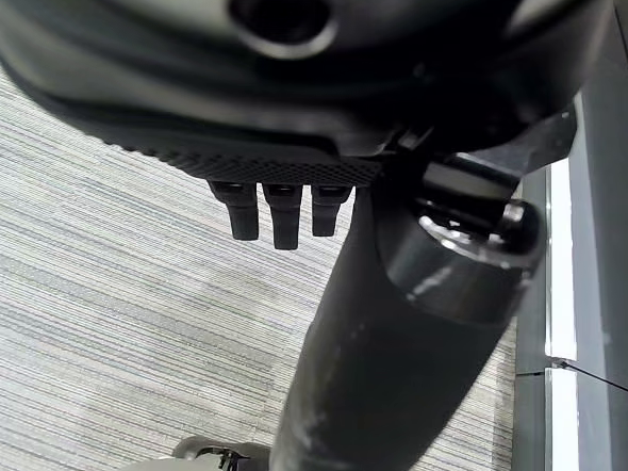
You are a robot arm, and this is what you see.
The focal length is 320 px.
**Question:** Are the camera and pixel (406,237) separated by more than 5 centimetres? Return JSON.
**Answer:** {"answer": true}

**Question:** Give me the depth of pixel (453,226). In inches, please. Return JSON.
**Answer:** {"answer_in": 2.8}

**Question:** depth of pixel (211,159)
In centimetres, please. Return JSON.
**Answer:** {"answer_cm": 7.5}

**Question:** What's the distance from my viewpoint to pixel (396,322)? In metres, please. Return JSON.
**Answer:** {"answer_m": 0.075}

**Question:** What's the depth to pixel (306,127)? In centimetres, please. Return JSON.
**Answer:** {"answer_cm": 6.1}

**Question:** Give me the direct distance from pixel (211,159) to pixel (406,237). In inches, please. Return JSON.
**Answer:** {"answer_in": 1.9}

